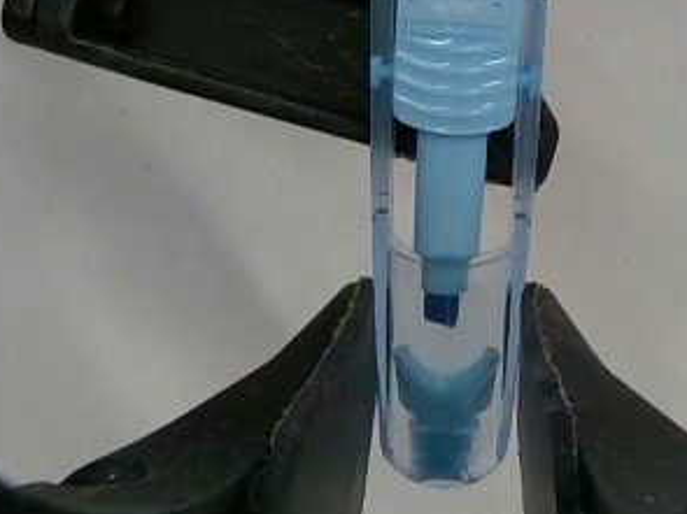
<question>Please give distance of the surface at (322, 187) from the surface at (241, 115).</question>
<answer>2.3 inches</answer>
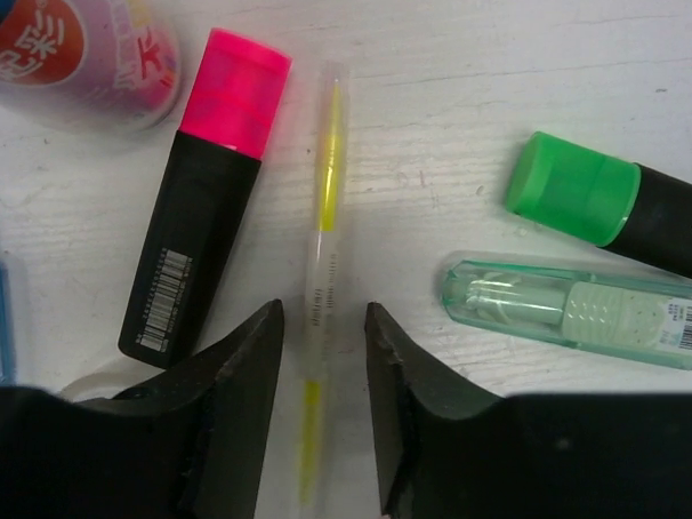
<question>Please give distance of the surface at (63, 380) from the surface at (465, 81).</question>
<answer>6.7 inches</answer>
